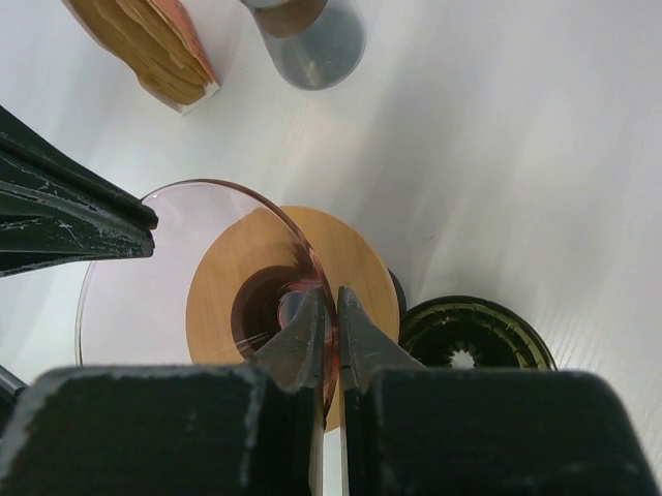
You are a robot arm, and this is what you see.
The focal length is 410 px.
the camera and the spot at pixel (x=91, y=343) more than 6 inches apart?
Yes
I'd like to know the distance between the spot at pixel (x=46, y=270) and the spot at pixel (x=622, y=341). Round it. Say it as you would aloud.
Twenty-three inches
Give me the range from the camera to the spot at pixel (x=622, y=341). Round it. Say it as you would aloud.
Eleven inches
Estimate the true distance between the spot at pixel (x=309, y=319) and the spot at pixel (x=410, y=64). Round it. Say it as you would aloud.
Twelve inches
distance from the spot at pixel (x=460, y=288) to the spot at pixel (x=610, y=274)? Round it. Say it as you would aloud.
Four inches
